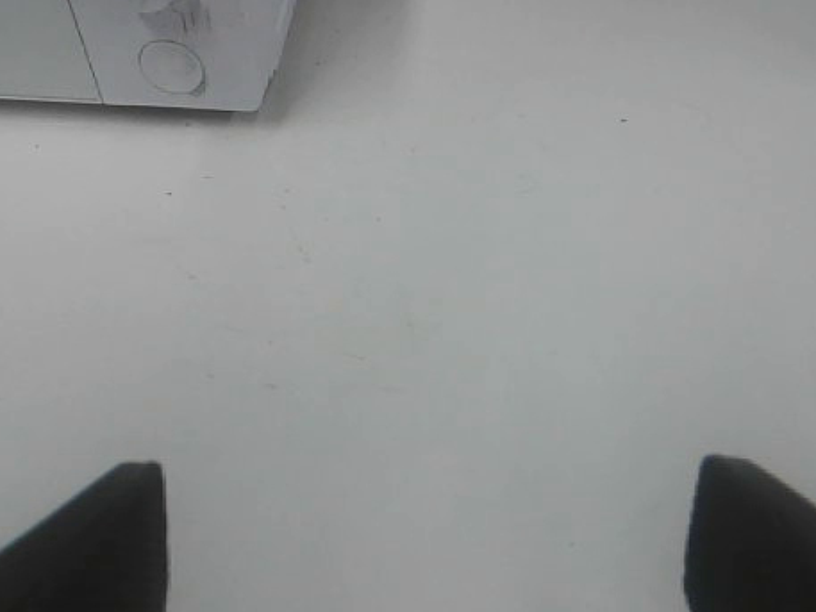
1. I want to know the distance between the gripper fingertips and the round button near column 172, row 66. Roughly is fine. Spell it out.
Four hundred thirty-six millimetres.
